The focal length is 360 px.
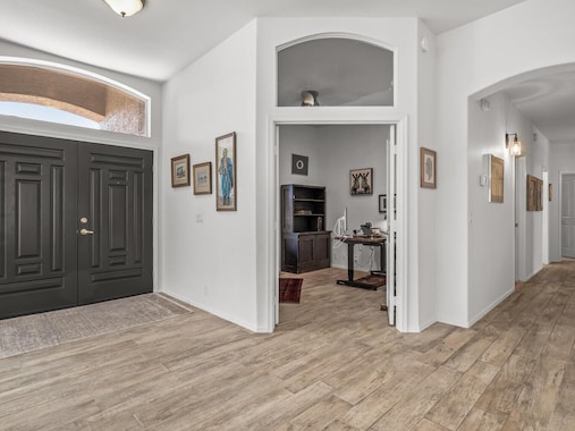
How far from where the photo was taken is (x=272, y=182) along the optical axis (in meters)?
3.47

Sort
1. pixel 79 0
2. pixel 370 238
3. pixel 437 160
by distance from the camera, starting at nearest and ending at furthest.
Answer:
pixel 79 0 → pixel 437 160 → pixel 370 238

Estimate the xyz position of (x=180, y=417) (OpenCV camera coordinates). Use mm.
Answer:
(-616, 1170, 2069)

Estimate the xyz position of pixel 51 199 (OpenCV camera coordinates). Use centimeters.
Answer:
(-275, -19, 418)

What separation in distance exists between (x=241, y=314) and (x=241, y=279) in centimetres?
36

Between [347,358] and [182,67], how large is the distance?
12.8 ft

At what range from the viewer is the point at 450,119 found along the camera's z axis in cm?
370

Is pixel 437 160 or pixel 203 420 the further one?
pixel 437 160

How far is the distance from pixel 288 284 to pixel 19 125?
12.9ft

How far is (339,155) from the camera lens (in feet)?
24.4

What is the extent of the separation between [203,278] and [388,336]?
217 cm

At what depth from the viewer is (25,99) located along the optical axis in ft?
13.3

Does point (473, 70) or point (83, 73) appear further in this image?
point (83, 73)

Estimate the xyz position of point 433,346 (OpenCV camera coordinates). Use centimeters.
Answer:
(126, 113, 310)

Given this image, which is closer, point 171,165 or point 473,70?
point 473,70

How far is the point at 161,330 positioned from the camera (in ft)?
11.6

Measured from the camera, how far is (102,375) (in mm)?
2580

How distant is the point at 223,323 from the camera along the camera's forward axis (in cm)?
373

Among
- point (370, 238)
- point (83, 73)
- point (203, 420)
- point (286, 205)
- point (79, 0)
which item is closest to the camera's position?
point (203, 420)

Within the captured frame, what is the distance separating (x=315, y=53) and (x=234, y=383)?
10.4ft

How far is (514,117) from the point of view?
5.39 metres

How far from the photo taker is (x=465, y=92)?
141 inches

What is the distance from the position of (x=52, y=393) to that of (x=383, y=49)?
3.96 meters
